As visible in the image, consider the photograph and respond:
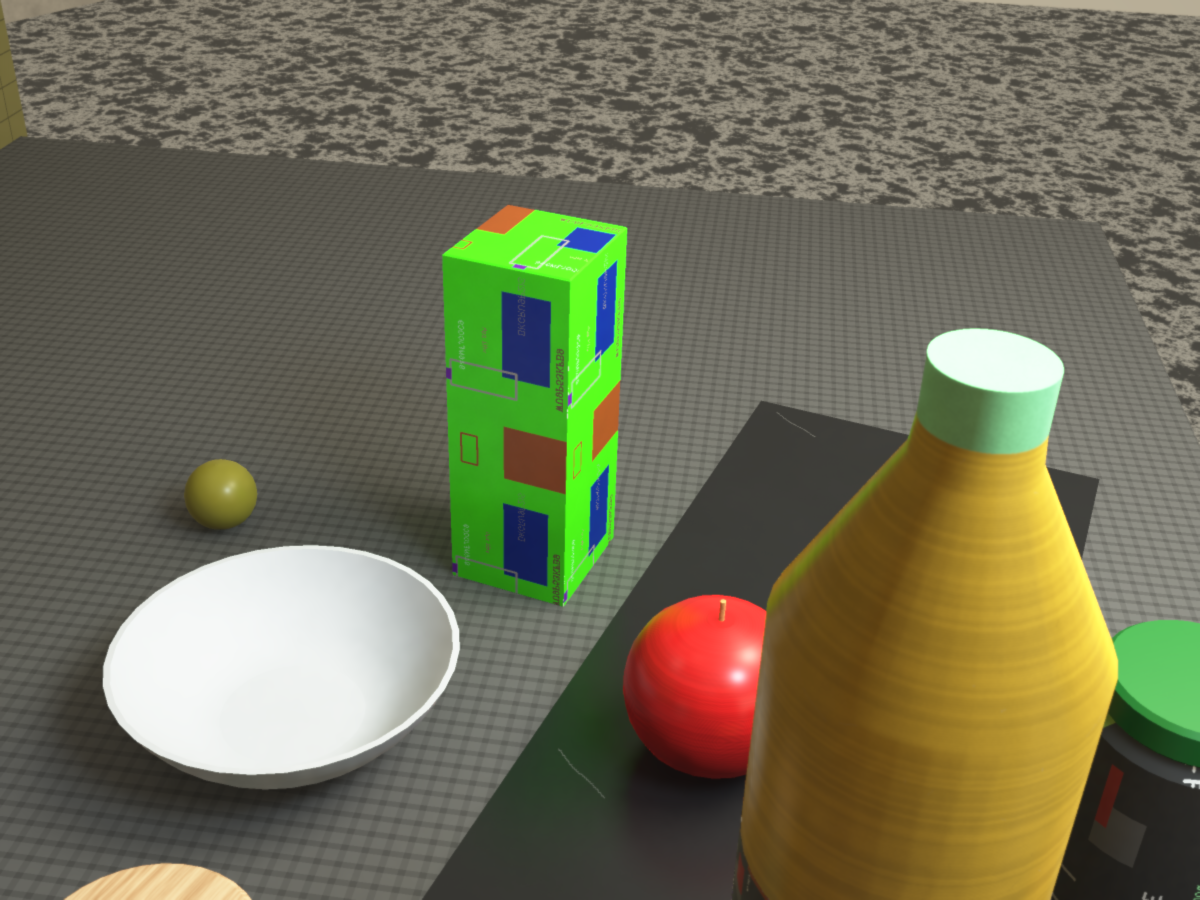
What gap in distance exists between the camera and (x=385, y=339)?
97.8 cm

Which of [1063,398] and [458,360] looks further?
[1063,398]

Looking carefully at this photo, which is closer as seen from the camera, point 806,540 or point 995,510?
point 995,510

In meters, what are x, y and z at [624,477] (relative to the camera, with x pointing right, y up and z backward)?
(0.015, -0.017, -0.833)

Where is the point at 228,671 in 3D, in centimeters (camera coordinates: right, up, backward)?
(-18.1, -10.8, -66.4)

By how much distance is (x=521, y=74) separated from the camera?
12.442ft

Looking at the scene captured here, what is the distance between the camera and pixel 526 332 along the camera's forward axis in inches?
25.44

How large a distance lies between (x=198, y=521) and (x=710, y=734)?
1.106 feet

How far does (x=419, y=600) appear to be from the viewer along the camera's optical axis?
667 millimetres

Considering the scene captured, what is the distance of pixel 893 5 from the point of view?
4.592 m

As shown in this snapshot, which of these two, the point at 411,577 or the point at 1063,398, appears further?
the point at 1063,398

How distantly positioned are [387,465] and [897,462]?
21.74 inches

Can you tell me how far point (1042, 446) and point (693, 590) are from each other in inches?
17.33

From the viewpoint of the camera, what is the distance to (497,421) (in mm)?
679

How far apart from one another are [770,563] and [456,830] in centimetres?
25.4

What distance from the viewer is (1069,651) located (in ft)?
1.038

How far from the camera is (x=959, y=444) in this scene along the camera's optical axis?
30.4cm
